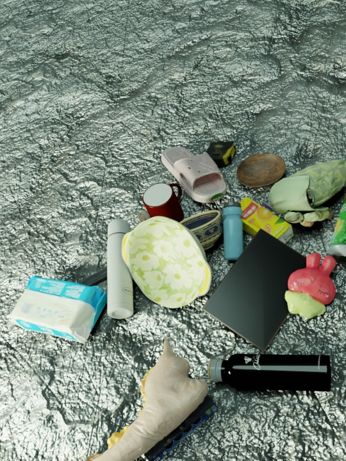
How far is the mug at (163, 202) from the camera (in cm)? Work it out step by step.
Edges: (142, 200), (180, 200)
True size across the view ~ 8.7 cm
Size in pixels = 180 - 142 = 38 px
Focal length ~ 590 px
Depth = focal length * true size / size in pixels = 590 * 8.7 / 38 = 135.1 cm
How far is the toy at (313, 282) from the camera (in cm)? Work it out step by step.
Edges: (310, 253), (310, 318)
True size across the view ~ 12.3 cm
Size in pixels = 318 - 253 = 65 px
Depth = focal length * true size / size in pixels = 590 * 12.3 / 65 = 111.6 cm
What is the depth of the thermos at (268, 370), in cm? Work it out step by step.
Edges: (207, 371), (331, 373)
True size across the view ~ 21.7 cm
Size in pixels = sqrt((331 - 207)**2 + (373 - 371)**2) = 124 px
Depth = focal length * true size / size in pixels = 590 * 21.7 / 124 = 103.2 cm
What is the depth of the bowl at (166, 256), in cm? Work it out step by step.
Edges: (145, 220), (188, 304)
True size across the view ~ 19.1 cm
Size in pixels = sqrt((188 - 145)**2 + (304 - 220)**2) = 94 px
Depth = focal length * true size / size in pixels = 590 * 19.1 / 94 = 119.9 cm
